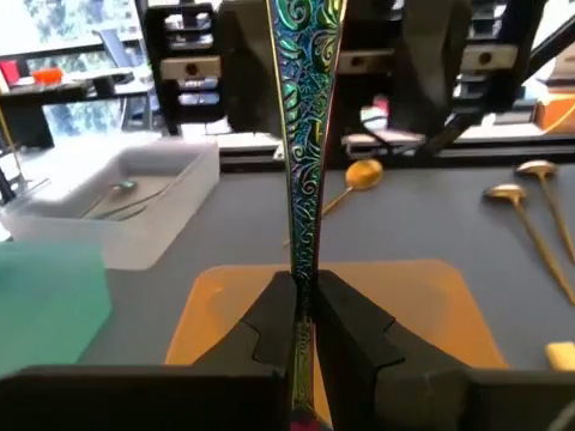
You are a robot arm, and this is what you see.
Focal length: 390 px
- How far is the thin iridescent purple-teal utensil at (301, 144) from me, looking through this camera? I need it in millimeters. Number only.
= 83
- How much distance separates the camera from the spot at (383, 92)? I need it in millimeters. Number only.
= 192
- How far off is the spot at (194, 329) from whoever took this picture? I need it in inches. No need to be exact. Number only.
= 10
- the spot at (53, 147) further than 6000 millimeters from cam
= nope
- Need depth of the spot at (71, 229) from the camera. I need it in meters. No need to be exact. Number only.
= 0.38
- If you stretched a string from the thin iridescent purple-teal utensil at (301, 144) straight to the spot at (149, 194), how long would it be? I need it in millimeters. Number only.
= 529
